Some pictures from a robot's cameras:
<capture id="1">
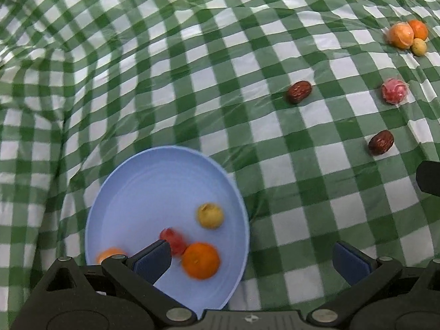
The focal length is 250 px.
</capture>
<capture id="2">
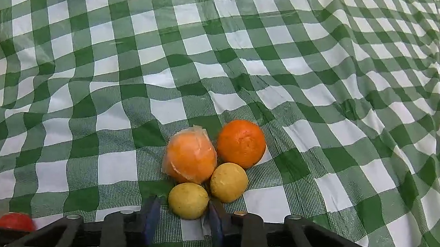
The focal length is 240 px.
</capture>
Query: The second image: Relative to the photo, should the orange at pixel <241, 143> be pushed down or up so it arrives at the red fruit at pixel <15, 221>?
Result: down
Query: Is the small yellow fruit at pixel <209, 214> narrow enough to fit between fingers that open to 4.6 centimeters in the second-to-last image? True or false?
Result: true
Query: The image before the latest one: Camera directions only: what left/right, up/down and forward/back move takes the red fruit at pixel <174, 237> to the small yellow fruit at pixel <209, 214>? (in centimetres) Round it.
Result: right 3, up 2 and forward 1
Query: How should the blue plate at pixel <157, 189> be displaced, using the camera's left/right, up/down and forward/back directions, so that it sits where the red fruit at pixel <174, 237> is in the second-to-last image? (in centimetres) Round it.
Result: right 3, down 5 and back 4
